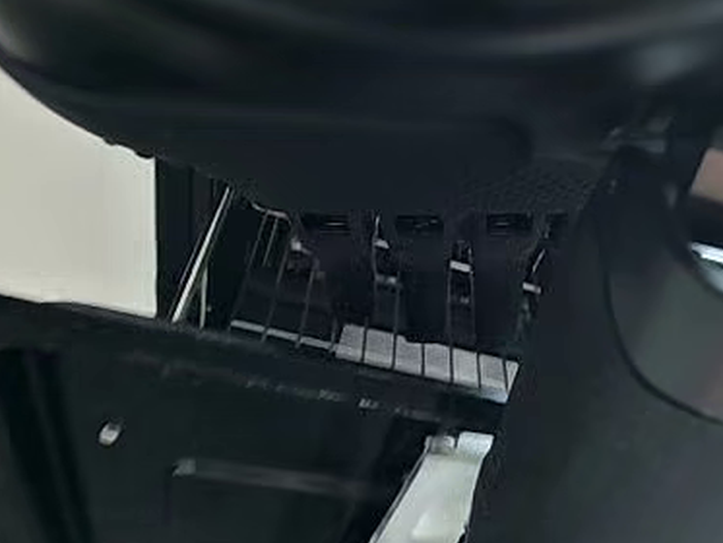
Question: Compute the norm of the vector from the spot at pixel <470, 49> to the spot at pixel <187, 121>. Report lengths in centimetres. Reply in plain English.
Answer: The real-world distance between the spot at pixel <470, 49> and the spot at pixel <187, 121> is approximately 3.0 centimeters.

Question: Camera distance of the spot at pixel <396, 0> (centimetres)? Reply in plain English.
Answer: Seen from the camera, the spot at pixel <396, 0> lies at a depth of 5.1 centimeters.

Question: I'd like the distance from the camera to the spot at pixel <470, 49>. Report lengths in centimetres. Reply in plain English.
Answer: The spot at pixel <470, 49> has a depth from the camera of 5.3 centimeters.

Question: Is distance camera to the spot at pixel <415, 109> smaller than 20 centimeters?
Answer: Yes.

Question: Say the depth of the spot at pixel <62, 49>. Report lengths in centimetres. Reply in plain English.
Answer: The spot at pixel <62, 49> lies at roughly 5.9 centimeters from the camera.

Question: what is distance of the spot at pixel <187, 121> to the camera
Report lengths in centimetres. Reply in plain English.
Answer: The spot at pixel <187, 121> has a depth from the camera of 6.5 centimeters.

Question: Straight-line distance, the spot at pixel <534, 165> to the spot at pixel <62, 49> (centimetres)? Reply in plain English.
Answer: The distance separating the spot at pixel <534, 165> and the spot at pixel <62, 49> is roughly 4.7 centimeters.

